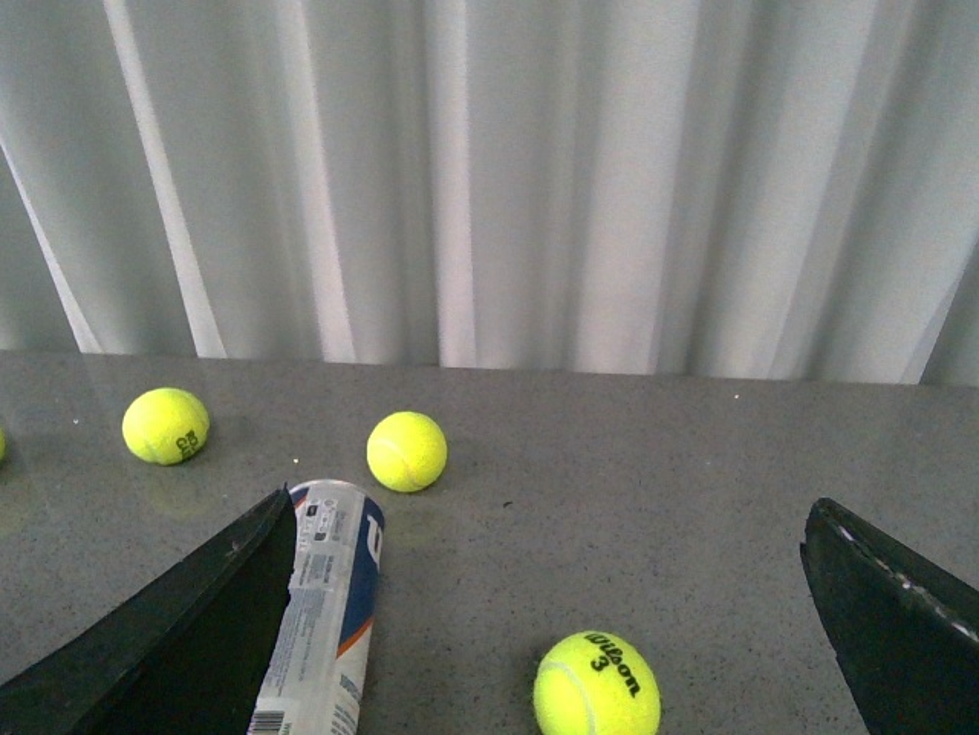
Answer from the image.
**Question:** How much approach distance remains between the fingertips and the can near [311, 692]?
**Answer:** Around 4 inches forward.

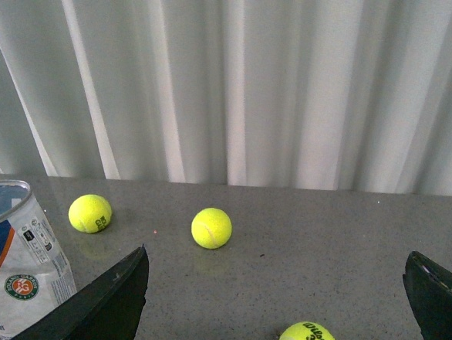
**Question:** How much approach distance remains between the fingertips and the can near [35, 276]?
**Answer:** Around 5 inches forward.

